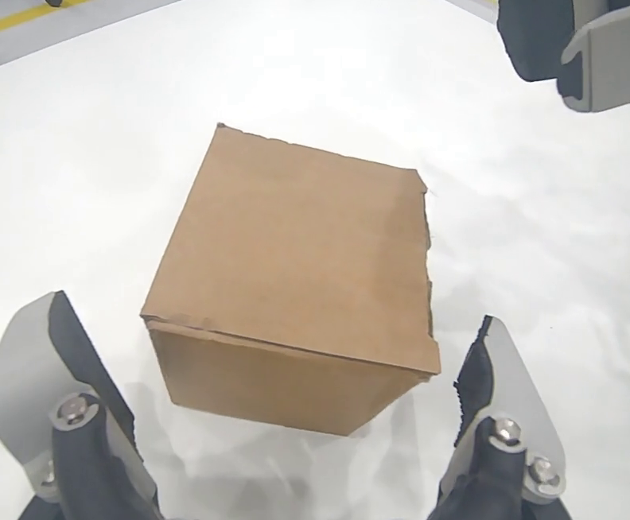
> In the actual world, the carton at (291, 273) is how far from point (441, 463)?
Straight line: 0.121m.
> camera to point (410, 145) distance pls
About 0.306m from the camera.
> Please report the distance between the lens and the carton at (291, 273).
Estimated at 0.108m.
